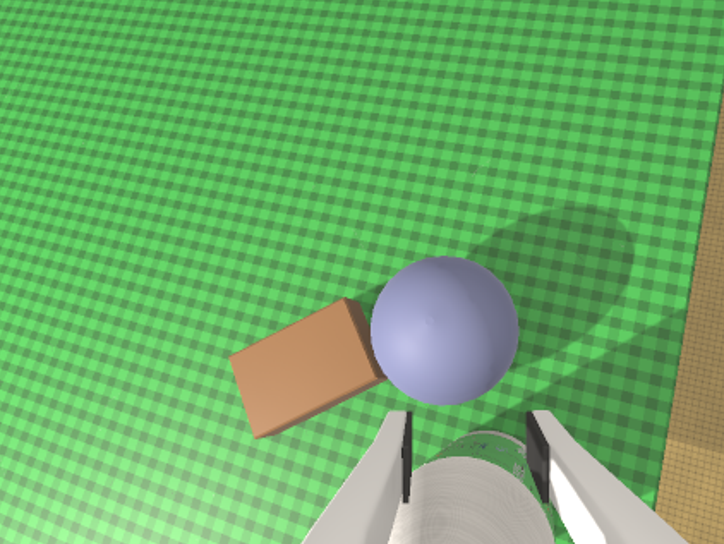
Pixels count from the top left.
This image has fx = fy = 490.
Would you say the block is left or right of the gripper?
left
Would you say pixel [321, 313] is left or right of the gripper?
left
Would you say pixel [355, 435] is left or right of the gripper?
left
Would you say pixel [150, 193] is left or right of the gripper?
left
Estimate the left/right move needed to align the gripper with the ball. [inches]
left by 0.2 inches
Give the vertical distance between the gripper's pointing direction and the bottle in the hand-mounted camera view. [inches]
down by 0.6 inches
Measured only along the gripper's pointing direction, how far away from the fingertips is pixel [321, 313]? [inches]
around 4.3 inches
